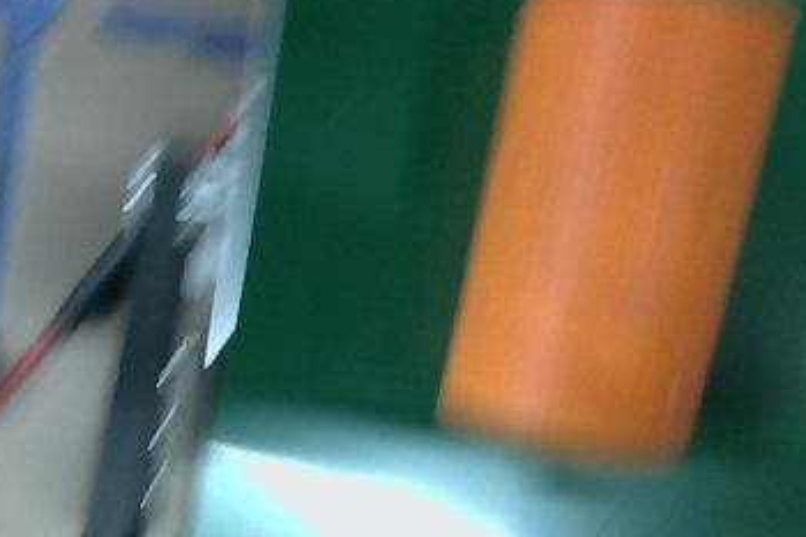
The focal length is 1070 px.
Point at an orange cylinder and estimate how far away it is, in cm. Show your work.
Pixel: (643, 63)
Edge pixels: (488, 176), (740, 240)
Size in pixels = sqrt((740 - 488)^2 + (240 - 176)^2) = 260 px
True size ≈ 4.8 cm
Distance = focal length * true size / size in pixels = 1070 * 4.8 / 260 = 19.8 cm
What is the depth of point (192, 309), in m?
0.245
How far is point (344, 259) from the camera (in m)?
0.219
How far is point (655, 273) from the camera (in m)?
0.193
